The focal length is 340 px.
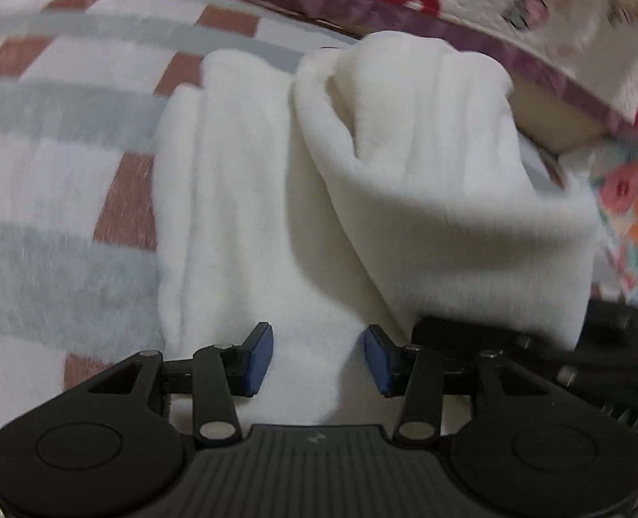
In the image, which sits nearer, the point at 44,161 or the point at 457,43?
the point at 44,161

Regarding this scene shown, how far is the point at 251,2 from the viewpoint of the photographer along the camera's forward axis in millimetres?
347

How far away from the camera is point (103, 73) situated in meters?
0.209

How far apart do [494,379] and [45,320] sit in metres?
0.199

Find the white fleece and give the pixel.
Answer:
(402, 177)

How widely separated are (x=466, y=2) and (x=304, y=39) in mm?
247

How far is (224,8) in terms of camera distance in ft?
1.042

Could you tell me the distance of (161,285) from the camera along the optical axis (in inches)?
6.41

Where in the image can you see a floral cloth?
[633,218]

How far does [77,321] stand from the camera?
0.144 metres

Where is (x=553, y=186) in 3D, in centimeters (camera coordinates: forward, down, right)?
(50.4, -13.0, 42.8)

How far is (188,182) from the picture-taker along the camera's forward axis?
0.574ft

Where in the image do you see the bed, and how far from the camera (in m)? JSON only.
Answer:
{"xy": [38, 163], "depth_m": 0.161}

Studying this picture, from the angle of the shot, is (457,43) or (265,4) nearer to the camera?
(265,4)

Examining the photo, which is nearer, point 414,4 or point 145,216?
point 145,216

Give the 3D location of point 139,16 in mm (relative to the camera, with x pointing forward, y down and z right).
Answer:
(256, -258, -191)

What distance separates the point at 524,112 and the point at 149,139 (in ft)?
2.019

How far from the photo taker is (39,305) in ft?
0.444

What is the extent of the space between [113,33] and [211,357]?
33.1cm

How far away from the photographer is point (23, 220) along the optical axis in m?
0.145
